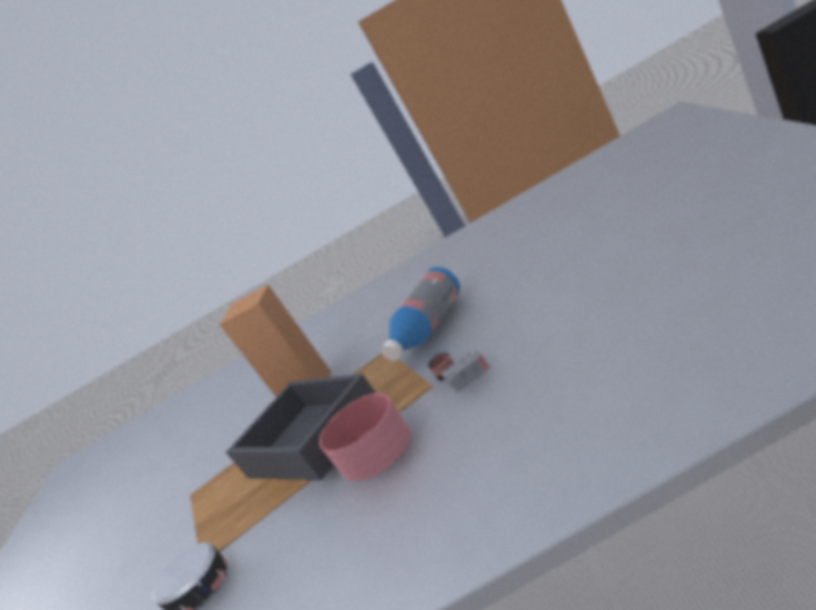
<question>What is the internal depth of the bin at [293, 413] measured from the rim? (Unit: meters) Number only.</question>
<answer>0.045</answer>
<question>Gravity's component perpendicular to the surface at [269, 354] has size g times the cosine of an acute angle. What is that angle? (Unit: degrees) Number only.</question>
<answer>90</answer>
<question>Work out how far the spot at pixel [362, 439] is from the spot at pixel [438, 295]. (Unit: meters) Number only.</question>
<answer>0.346</answer>
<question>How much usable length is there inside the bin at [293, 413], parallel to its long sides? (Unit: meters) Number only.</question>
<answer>0.155</answer>
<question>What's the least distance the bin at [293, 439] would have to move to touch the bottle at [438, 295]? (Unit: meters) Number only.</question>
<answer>0.071</answer>
